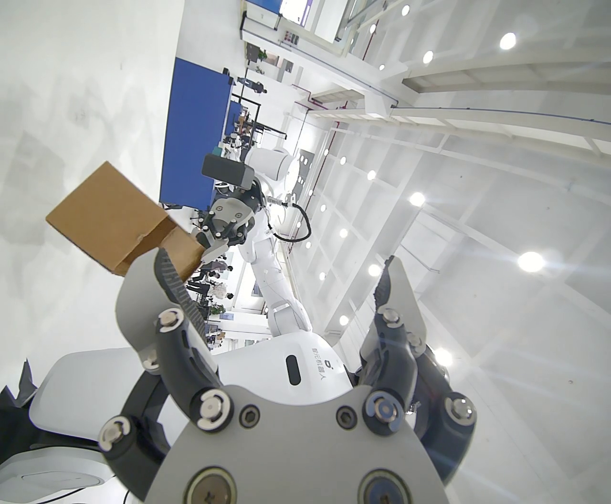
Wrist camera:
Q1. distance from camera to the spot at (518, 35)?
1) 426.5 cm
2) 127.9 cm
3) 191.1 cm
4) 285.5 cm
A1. 4

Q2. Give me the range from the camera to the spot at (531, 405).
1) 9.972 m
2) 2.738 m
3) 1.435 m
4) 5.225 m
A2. 2

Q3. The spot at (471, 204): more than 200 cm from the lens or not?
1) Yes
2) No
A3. 1

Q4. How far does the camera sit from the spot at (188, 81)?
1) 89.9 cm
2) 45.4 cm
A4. 1

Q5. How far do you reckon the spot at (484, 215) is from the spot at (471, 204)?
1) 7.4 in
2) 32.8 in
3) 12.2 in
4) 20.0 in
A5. 3

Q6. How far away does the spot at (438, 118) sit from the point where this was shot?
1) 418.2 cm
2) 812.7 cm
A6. 1

